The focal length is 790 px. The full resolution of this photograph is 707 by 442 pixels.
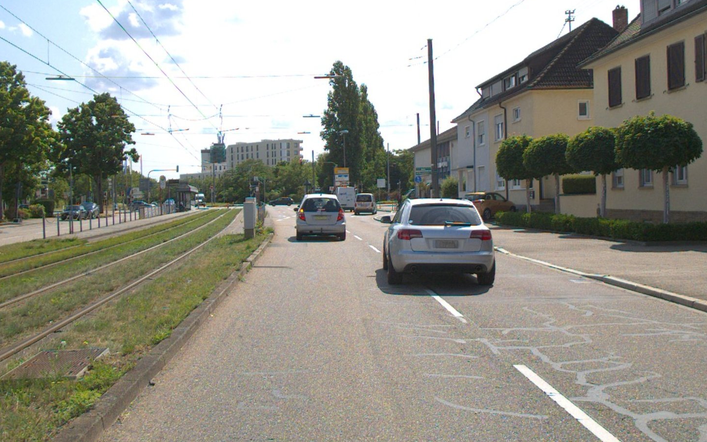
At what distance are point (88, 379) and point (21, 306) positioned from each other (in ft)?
19.5

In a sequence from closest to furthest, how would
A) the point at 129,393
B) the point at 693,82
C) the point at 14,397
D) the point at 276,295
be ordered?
the point at 129,393
the point at 14,397
the point at 276,295
the point at 693,82

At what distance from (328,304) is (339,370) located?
437 centimetres

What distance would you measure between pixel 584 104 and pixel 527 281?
30.9 m

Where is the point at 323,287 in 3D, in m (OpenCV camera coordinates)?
(-0.49, 1.05, 13.05)

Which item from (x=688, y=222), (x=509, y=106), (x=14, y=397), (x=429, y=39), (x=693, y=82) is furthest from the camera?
(x=429, y=39)

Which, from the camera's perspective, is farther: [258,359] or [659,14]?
[659,14]

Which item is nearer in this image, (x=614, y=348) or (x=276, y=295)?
(x=614, y=348)

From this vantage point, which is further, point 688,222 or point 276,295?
point 688,222

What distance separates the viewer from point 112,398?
18.3 ft

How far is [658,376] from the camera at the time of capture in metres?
6.92

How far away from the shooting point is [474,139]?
54.7 meters

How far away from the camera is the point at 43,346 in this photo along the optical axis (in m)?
8.61

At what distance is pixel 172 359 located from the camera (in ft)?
23.6

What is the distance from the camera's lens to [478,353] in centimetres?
784

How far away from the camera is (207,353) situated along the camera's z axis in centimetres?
777

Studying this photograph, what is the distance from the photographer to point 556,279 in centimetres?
1441

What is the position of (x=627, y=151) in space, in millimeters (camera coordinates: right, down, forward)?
(7958, -1921, 22971)

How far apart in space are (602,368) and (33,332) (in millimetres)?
6507

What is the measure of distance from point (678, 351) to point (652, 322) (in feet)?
5.88

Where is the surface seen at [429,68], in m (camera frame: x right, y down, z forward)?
(4.77, -9.16, 49.51)

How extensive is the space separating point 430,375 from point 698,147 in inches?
725

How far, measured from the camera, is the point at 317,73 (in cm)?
4851
